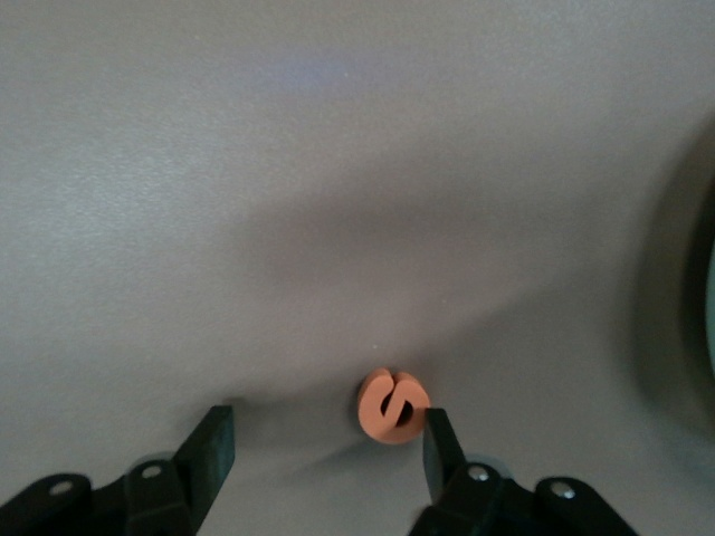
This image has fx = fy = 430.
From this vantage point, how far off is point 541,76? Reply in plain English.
In this image, the depth of point 541,76 is roughly 14.7 centimeters.

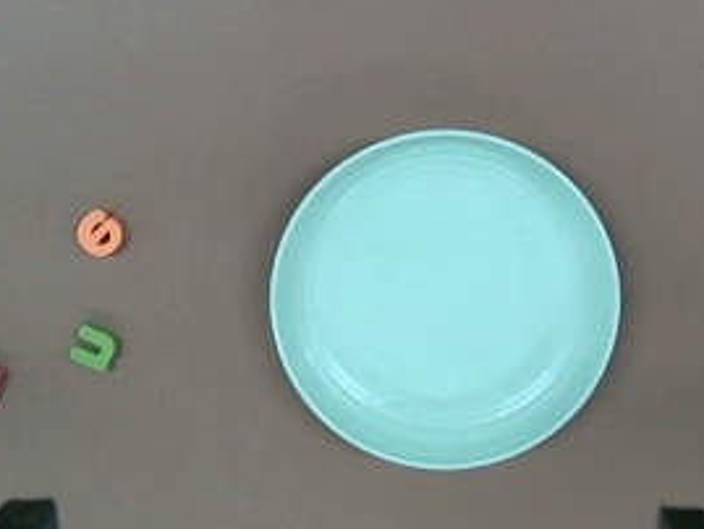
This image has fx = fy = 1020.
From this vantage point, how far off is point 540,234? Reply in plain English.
In this image, the depth of point 540,234 is roughly 58.1 centimeters.

